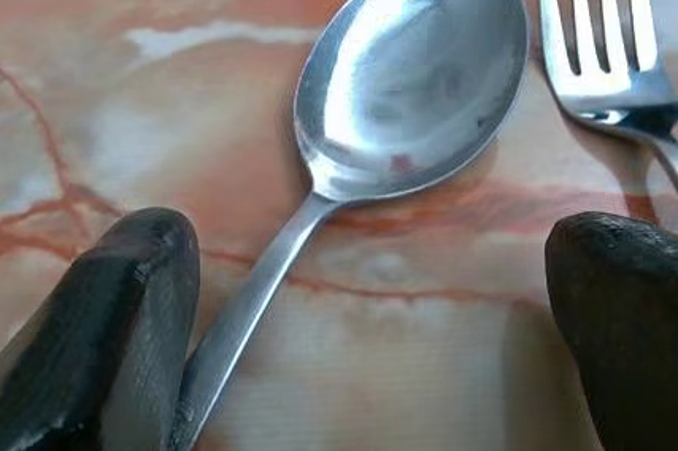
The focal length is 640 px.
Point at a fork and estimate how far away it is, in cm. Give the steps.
Location: (626, 97)
Endpoints: (570, 115), (670, 83)
Apparent span = sqrt((670 - 570)**2 + (115 - 83)**2) = 105 px
Physical span ~ 2.1 cm
Depth = focal length * physical span / apparent span = 640 * 2.1 / 105 = 12.8 cm
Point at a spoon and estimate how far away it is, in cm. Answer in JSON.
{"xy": [410, 78], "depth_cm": 12.3}
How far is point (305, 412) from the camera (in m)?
0.095
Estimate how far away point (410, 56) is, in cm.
12.5
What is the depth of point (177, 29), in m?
0.146
